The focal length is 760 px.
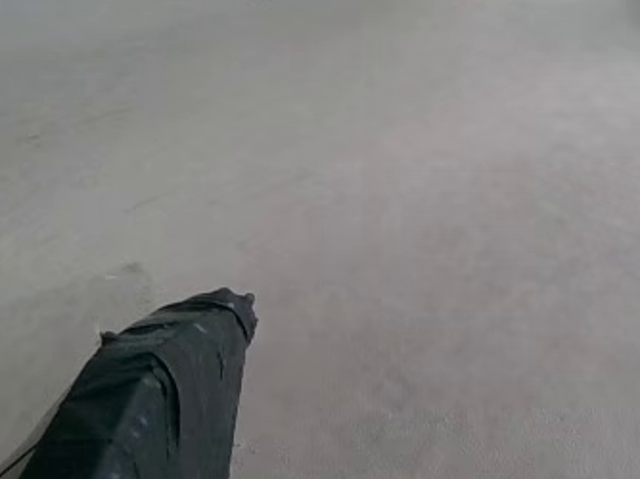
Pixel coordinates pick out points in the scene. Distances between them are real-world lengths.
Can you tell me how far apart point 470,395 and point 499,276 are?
0.115ft

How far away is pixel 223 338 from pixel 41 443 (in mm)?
29

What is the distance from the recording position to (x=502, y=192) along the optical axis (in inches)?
7.52

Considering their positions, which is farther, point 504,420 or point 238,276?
point 238,276

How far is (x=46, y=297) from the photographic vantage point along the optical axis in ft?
0.56

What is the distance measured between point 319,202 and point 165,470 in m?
0.12

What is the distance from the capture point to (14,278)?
174 millimetres

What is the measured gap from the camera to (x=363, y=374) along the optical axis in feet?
0.48

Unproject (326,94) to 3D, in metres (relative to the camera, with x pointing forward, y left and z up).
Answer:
(0.231, -0.002, 0.044)

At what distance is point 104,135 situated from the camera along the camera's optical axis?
0.22 meters

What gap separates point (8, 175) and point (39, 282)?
4.6 cm

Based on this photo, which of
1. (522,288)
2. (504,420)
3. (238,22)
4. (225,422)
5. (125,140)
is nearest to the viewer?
(225,422)

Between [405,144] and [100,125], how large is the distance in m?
0.09

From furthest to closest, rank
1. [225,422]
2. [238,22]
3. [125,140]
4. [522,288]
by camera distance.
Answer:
1. [238,22]
2. [125,140]
3. [522,288]
4. [225,422]

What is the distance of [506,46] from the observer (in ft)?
0.83

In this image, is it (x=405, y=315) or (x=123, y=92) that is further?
(x=123, y=92)

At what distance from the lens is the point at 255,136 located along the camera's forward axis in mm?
214

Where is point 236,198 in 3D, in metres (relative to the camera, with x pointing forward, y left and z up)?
(0.193, 0.020, 0.010)

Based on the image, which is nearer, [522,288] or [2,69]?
[522,288]

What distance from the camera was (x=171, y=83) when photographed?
0.24m

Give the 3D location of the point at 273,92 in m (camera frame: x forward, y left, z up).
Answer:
(0.233, 0.014, 0.044)

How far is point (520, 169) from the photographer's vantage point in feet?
0.65

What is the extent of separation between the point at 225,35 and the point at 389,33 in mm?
56
